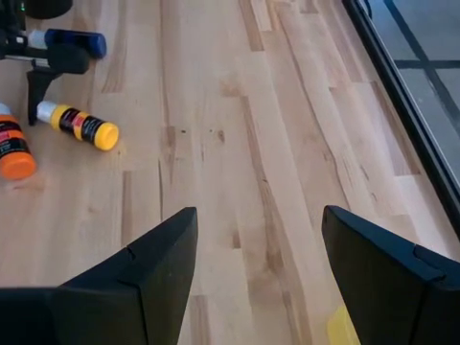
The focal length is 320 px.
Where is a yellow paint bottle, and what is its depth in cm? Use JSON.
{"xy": [72, 121], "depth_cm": 37.5}
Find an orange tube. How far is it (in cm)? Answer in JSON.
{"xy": [6, 135], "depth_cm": 35.5}
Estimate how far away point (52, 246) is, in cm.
33.2
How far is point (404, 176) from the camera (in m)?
0.425
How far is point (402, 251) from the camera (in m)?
0.075
